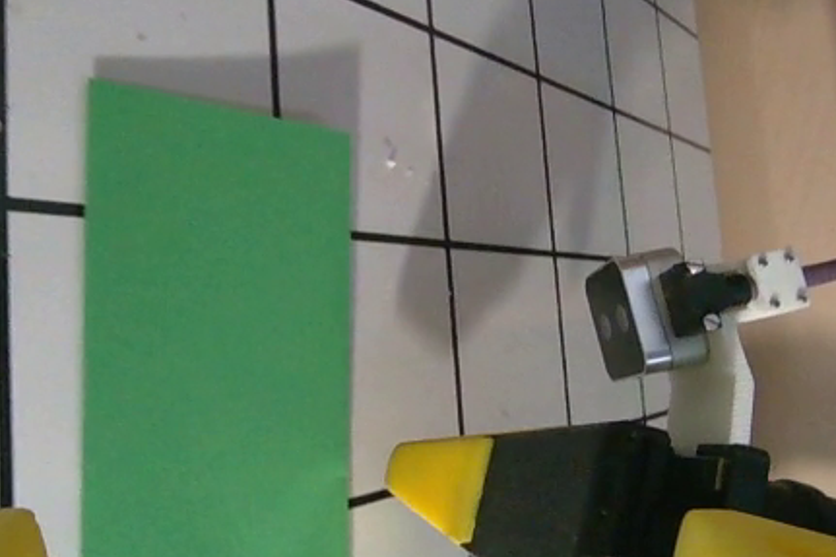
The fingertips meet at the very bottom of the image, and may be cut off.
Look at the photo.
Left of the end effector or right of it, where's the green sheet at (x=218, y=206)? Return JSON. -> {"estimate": "left"}
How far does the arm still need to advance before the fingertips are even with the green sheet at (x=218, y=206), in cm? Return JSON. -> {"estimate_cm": 16.6}
